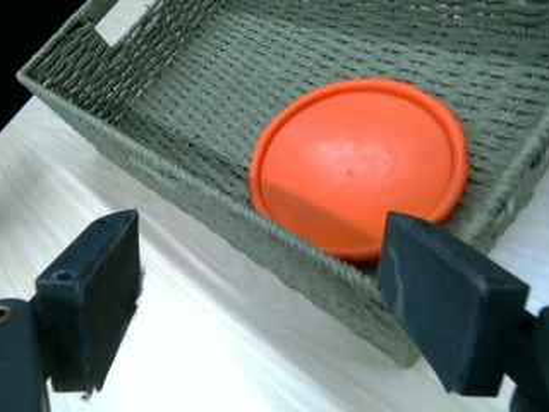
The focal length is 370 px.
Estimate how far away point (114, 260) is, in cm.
8.0
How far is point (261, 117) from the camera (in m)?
0.351
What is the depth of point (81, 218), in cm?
40.3
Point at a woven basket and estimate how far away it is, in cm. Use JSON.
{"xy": [170, 96], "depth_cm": 42.2}
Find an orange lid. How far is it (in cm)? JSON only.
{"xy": [361, 150], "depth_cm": 27.1}
